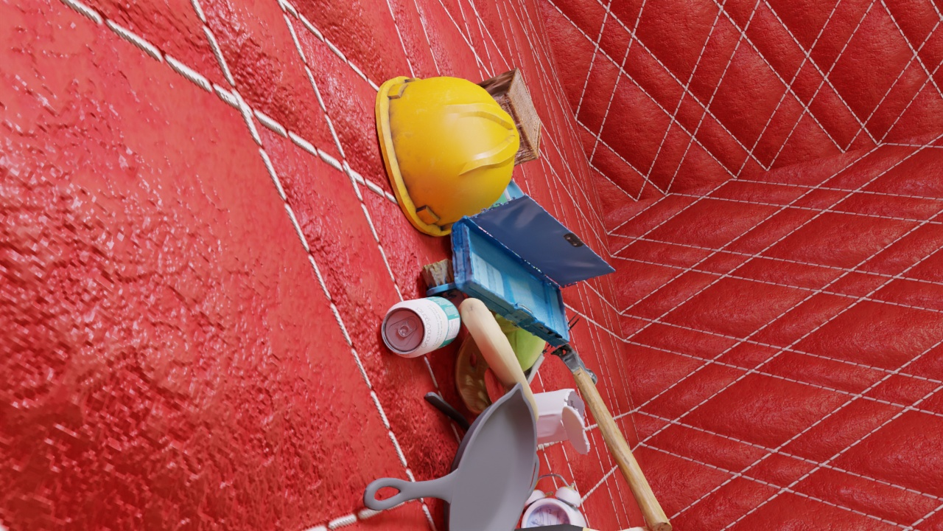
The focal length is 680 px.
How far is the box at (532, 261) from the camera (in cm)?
81.5
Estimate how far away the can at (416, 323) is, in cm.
68.3
